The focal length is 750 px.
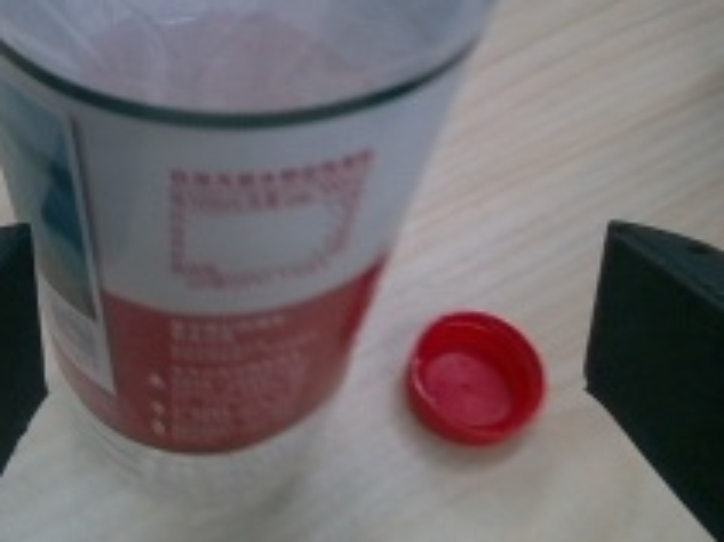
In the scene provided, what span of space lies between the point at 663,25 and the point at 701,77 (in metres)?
0.028

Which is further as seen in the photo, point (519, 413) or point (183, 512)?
point (519, 413)

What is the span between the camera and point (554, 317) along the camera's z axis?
0.712 ft

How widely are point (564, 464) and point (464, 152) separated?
0.330ft

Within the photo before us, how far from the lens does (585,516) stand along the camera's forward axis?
18.8cm

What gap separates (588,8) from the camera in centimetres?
30.0

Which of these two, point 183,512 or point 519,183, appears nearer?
point 183,512

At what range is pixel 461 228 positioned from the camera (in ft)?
0.748

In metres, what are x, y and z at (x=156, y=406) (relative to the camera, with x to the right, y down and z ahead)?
(-0.035, 0.023, 0.125)

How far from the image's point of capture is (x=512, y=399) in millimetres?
197

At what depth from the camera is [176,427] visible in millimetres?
130

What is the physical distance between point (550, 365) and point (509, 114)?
9.2 centimetres

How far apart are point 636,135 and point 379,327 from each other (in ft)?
0.397

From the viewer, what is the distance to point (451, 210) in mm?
231

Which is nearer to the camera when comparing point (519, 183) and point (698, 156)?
point (519, 183)

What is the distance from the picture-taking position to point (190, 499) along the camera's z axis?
0.171 meters

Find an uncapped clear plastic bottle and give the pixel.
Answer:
[228, 152]

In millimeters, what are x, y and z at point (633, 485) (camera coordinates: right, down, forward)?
(64, 51, 195)
